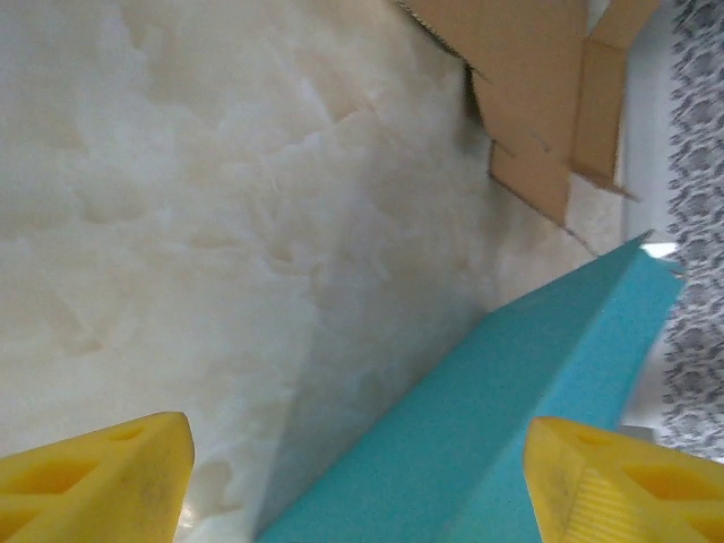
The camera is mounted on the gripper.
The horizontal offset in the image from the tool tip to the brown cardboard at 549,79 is 171 millimeters to the right.
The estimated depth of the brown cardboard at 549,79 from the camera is 395 millimeters.
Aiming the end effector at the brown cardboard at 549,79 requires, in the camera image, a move up.
